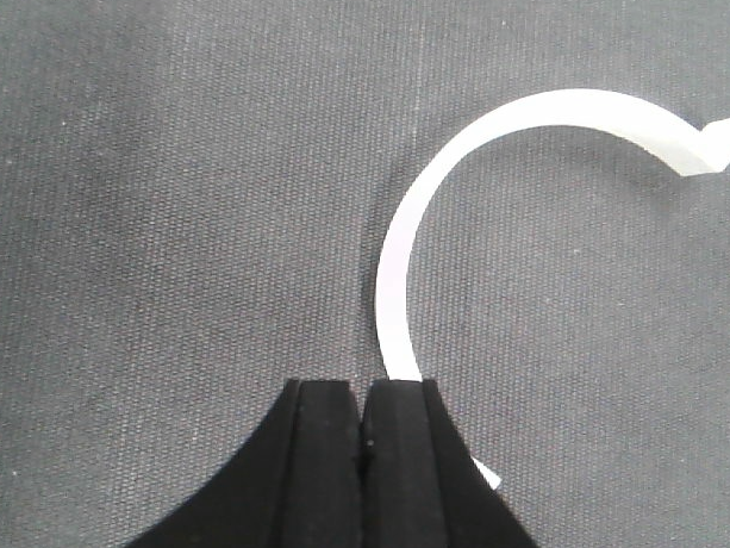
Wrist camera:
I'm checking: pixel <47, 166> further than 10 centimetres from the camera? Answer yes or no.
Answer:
yes
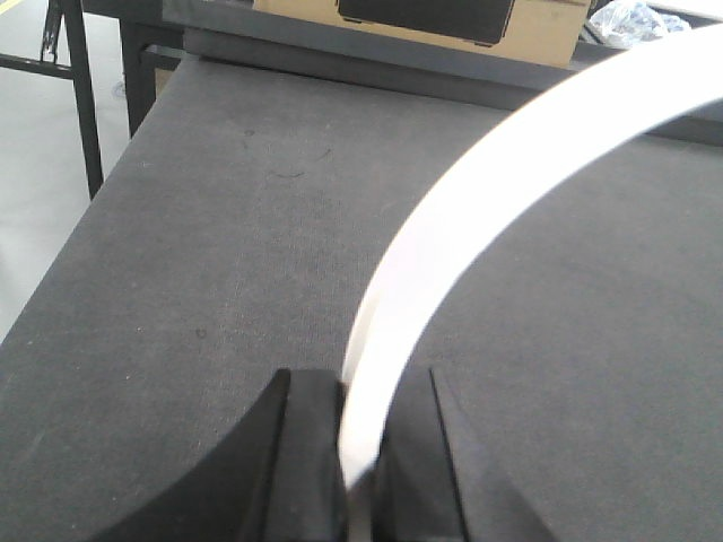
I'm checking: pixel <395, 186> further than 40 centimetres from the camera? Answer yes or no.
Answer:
yes
